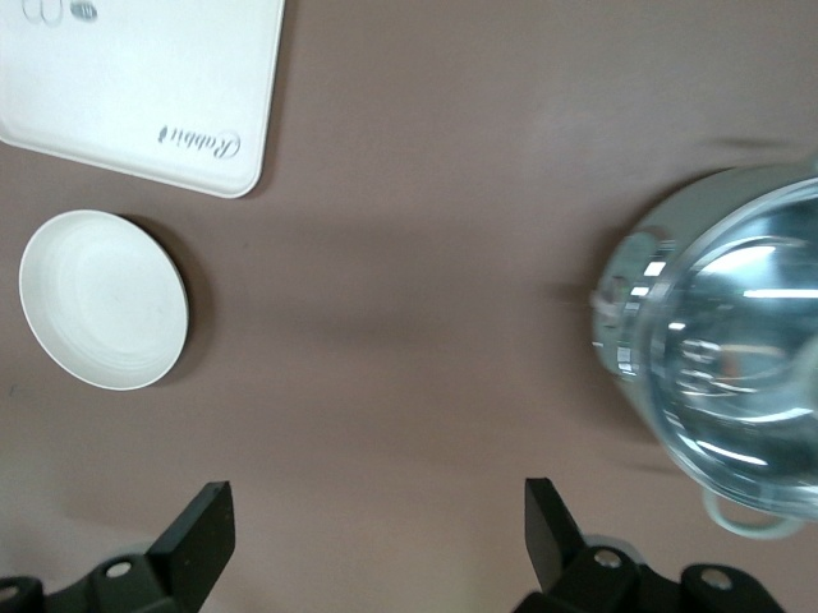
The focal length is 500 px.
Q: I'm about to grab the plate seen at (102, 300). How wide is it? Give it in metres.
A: 0.202 metres
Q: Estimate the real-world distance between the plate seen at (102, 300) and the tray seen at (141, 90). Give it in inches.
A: 9.2 inches
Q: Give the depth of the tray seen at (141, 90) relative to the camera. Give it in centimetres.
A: 47.8 centimetres
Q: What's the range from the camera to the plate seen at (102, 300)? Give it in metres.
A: 0.554 metres
